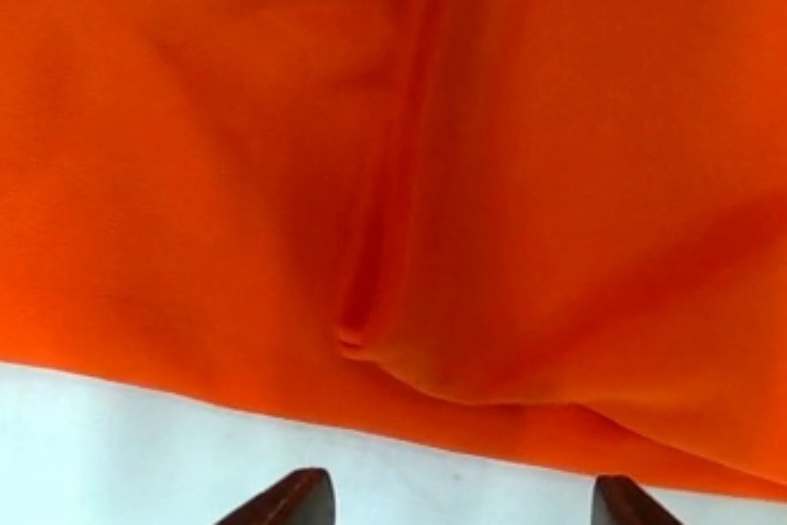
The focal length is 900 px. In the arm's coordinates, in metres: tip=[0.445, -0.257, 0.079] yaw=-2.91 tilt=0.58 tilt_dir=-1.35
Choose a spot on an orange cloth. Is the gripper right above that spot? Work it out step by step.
Orange cloth: pixel (728, 158)
Spot straight below the gripper: (468, 409)
Gap right in the image ≈ 0.048 m
Gap up in the image ≈ 0.054 m
Image right, in the arm's axes = (cos(yaw), sin(yaw)) = (cos(-2.91), sin(-2.91)) = (-0.973, -0.230)
Image up, in the arm's axes = (-sin(yaw), cos(yaw)) = (0.230, -0.973)
Move = gap right * image right + gap up * image up = 0.048 * (-0.973, -0.230) + 0.054 * (0.230, -0.973) = (-0.034, -0.064) m
Goal = tip + move = (0.445, -0.257) + (-0.034, -0.064) = (0.411, -0.321) m
Length of the move = sqrt((-0.034)^2 + (-0.064)^2) = 0.072 m
Lined up (within 0.02 m)? 0.072 >= 0.02, so no
